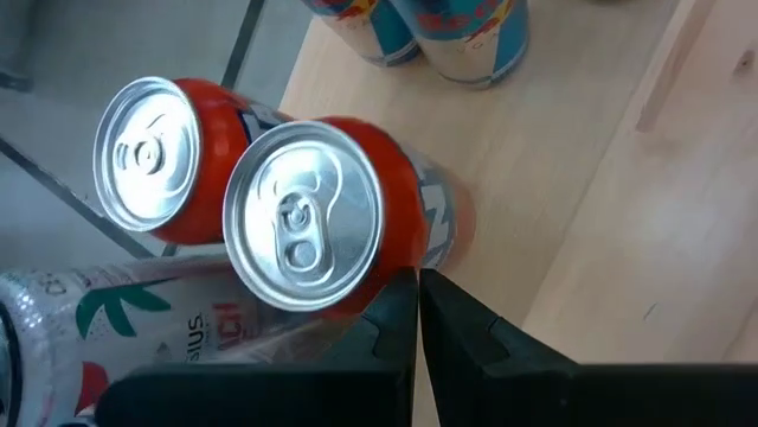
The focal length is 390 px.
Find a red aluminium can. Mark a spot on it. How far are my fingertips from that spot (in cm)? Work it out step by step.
Where the fingertips would meet: pixel (418, 284), depth: about 11.0 cm
Red aluminium can: pixel (180, 128), depth: about 12.8 cm
Forward = object depth - fingertip depth = 12.8 - 11.0 = 1.8 cm
Right of the fingertips: about -7.8 cm
Down from the fingertips: about -4.9 cm
Straight-line distance = sqrt(forward^2 + right^2 + down^2) = sqrt(1.8^2 + (-7.8)^2 + (-4.9)^2) = 9.4 cm
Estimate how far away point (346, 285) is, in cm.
10.5
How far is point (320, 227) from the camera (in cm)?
10.6
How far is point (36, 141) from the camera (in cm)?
205.8
